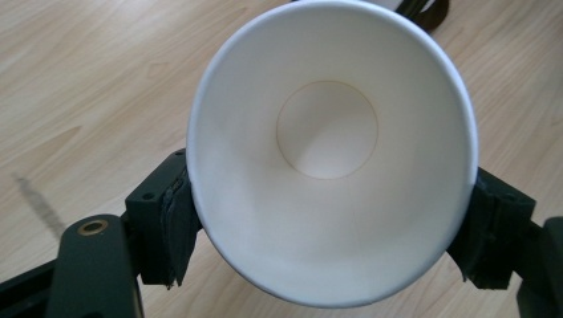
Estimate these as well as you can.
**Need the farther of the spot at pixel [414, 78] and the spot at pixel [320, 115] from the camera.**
The spot at pixel [320, 115]

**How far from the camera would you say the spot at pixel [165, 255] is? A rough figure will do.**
~3 in

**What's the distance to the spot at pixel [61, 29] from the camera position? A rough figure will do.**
~9 in

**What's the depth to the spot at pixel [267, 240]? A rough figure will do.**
~4 in

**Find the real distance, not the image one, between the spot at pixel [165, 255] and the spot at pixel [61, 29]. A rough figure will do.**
~10 in

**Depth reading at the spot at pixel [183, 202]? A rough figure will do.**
~3 in

